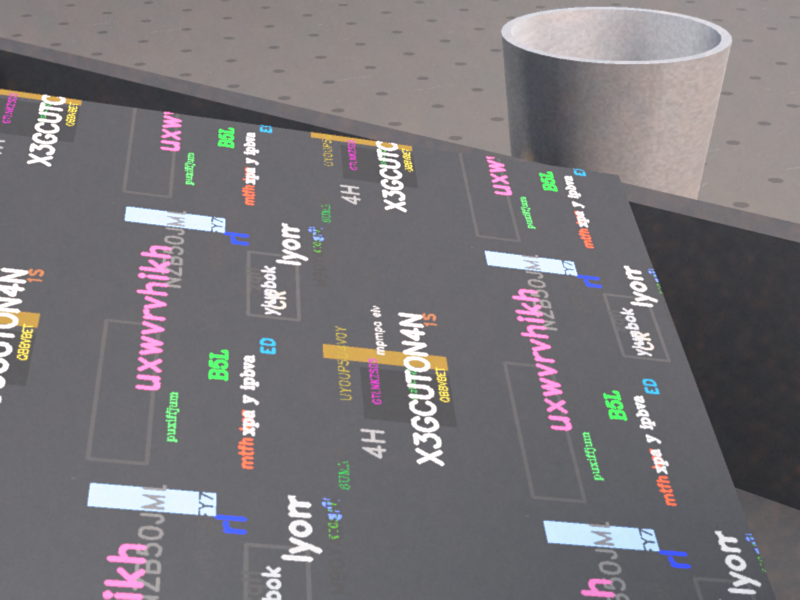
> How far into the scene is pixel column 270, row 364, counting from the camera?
21.8 cm.
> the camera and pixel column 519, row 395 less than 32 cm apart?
Yep.
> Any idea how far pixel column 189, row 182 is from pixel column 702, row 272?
14.1 cm.
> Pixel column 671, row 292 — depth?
33.9 cm.
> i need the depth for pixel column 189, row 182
25.3 cm.
